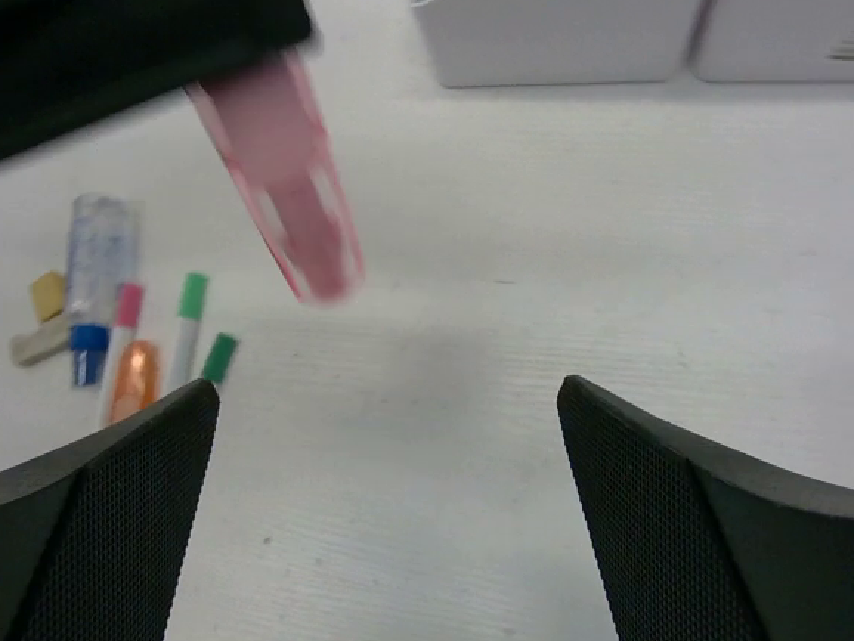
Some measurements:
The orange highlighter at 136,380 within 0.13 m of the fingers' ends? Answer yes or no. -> No
